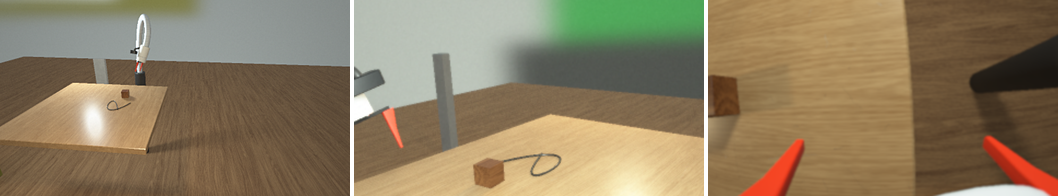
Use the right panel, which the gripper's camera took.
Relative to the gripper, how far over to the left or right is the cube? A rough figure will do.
left: 0.17 meters
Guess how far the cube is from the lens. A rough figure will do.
0.22 meters
